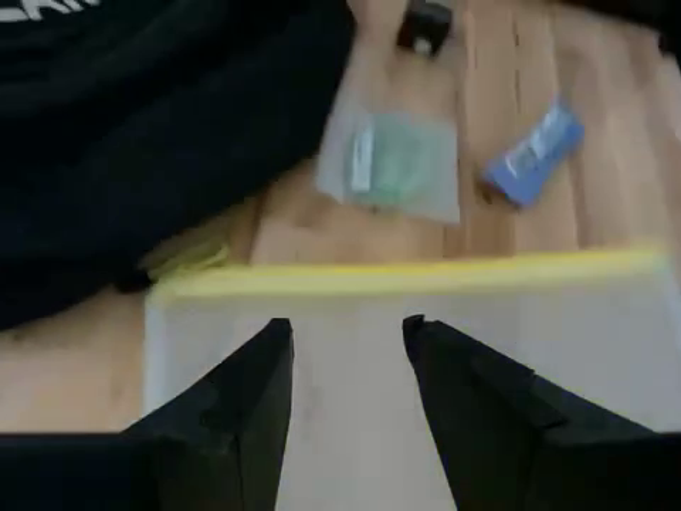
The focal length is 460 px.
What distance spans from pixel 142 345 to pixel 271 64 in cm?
18.4

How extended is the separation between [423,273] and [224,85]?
16.7cm

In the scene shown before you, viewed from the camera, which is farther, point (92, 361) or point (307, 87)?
point (307, 87)

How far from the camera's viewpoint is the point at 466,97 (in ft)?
1.27

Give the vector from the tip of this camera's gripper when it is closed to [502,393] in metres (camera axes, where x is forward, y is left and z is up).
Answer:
(-0.041, -0.020, 0.000)

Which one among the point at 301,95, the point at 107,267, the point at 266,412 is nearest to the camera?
the point at 266,412

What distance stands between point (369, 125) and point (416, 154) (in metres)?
0.04

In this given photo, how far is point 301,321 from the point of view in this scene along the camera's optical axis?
10.40 inches

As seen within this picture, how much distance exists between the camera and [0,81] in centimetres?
22.8

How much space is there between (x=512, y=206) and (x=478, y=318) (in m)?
0.10

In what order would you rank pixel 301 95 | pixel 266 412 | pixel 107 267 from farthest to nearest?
pixel 301 95, pixel 107 267, pixel 266 412

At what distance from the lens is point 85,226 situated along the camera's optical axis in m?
0.21

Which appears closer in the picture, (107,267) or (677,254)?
(107,267)

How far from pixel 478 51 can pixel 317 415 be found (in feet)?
1.15

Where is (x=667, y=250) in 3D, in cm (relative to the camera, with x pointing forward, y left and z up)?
(36.1, -24.9, 0.4)

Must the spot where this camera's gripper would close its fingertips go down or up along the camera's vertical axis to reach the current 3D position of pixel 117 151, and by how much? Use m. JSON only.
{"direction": "up", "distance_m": 0.074}

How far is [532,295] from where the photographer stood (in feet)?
1.02

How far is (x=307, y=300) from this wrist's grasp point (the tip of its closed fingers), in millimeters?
163

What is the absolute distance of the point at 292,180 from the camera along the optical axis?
30.7 centimetres

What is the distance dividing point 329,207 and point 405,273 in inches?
2.56

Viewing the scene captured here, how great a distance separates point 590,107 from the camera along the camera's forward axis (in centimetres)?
42.1

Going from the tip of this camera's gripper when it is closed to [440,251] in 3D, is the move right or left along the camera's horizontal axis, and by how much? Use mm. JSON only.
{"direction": "right", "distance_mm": 62}

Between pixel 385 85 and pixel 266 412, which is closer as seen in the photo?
pixel 266 412

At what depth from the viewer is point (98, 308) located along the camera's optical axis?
0.24m

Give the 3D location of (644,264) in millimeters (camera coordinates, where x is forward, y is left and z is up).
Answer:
(349, -224, -7)

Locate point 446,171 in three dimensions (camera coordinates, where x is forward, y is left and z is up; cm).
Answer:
(34.3, -7.7, 6.2)

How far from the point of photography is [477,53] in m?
0.42
